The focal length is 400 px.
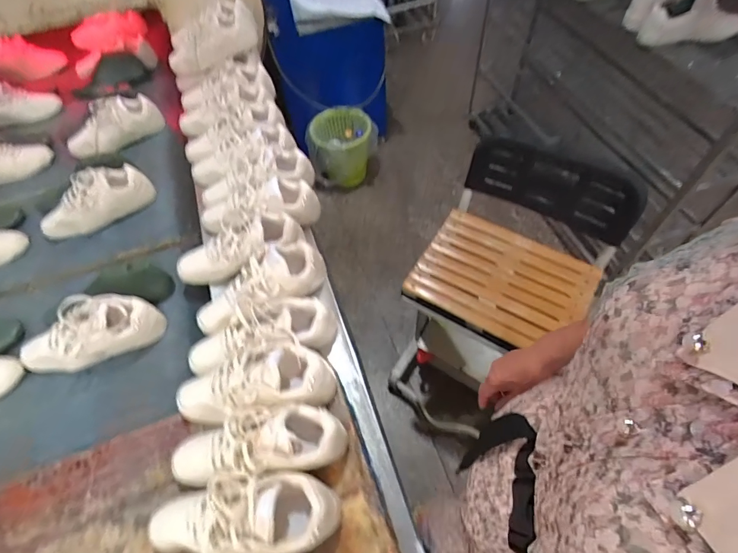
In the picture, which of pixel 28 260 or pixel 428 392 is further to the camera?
pixel 428 392

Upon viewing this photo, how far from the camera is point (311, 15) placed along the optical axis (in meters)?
1.884

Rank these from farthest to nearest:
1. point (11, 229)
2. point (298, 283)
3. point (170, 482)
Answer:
point (11, 229)
point (298, 283)
point (170, 482)

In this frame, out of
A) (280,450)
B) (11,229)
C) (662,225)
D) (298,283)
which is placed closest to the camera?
(280,450)

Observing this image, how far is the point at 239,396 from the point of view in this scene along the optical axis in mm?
611

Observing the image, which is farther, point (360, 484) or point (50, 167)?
point (50, 167)

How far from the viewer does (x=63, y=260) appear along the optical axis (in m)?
1.064

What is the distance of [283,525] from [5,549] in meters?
0.433

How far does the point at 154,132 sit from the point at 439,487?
1469 millimetres

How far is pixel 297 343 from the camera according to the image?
67.0 cm

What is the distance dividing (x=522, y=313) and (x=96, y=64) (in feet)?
5.675

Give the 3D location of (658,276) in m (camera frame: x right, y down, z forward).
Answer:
(0.173, 0.000, 0.237)

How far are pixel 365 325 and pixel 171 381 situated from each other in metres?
0.974

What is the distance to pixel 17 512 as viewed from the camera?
24.76 inches

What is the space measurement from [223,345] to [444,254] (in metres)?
0.582

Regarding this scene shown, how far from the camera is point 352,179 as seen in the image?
2406mm

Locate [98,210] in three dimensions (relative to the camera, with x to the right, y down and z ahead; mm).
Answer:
(-686, -168, 1009)

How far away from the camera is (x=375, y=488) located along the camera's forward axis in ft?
1.993

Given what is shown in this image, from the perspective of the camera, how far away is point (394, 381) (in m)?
1.490

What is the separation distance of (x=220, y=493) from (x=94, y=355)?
424 mm

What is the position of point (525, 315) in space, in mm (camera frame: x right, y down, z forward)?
(362, 90, 915)

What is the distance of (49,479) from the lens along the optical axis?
65.2 cm

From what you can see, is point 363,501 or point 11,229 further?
point 11,229
